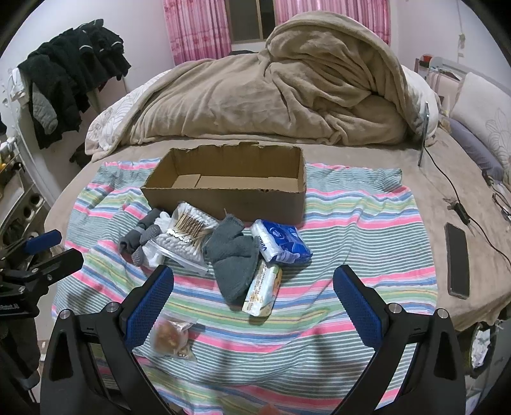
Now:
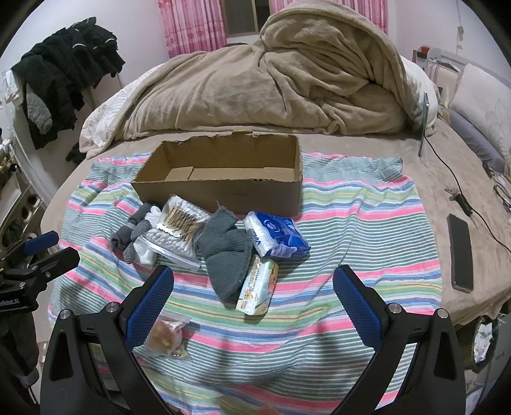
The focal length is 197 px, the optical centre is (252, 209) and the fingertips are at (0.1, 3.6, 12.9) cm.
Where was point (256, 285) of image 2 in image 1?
[261, 288]
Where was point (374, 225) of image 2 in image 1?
[373, 233]
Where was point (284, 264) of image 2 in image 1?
[287, 269]
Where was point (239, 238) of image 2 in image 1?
[246, 244]
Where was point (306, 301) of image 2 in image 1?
[307, 304]
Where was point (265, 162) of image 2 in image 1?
[270, 172]
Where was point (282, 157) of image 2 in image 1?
[286, 168]
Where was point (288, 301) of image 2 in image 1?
[291, 304]
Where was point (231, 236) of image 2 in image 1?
[238, 242]
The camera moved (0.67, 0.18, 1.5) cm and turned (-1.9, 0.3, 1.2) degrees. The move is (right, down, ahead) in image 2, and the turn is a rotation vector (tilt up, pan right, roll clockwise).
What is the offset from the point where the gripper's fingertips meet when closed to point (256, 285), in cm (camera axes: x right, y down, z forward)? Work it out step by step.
Match in image 1: (261, 288)
Lens distortion: small
With the camera's turn undone = (261, 288) rotated by (1.9, -0.3, -1.2) degrees = (261, 280)
Shift in x = 261 - 256 = 5 px, too small to triangulate
Estimated depth ≈ 18.9 cm
Right of the camera ≈ 0.4 cm
Down from the camera ≈ 7.6 cm
Offset = (right, down, depth) - fingertips = (0.4, 7.6, 18.9) - (0.1, 3.6, 12.9) = (0.3, 4.0, 6.0) cm
Between the fingers? no
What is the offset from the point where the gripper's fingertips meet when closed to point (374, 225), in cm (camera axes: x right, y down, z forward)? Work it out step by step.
Match in image 1: (373, 233)
Lens distortion: too large to triangulate
Estimated depth ≈ 26.0 cm
Right of the camera ≈ 18.7 cm
Down from the camera ≈ 2.4 cm
Offset = (right, down, depth) - fingertips = (18.7, 2.4, 26.0) - (0.1, 3.6, 12.9) = (18.6, -1.2, 13.1) cm
Between the fingers? no
